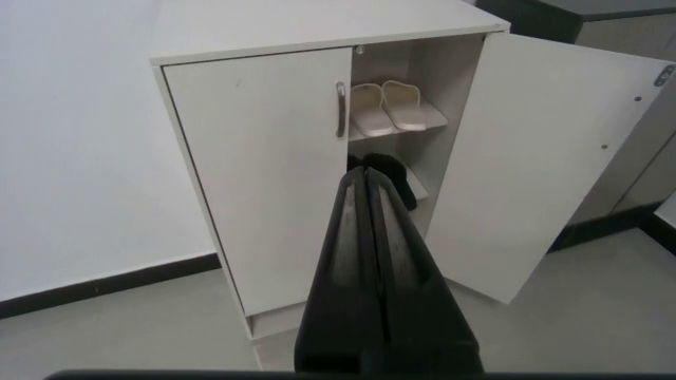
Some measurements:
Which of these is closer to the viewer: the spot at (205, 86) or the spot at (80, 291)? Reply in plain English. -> the spot at (205, 86)
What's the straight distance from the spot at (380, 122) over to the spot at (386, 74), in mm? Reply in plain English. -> Close to 221mm.
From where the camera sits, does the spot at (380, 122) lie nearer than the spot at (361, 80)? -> Yes
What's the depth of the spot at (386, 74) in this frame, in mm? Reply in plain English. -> Around 841mm.
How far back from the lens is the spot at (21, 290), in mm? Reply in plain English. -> 926mm.
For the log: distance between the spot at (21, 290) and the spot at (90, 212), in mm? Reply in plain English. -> It's about 343mm.
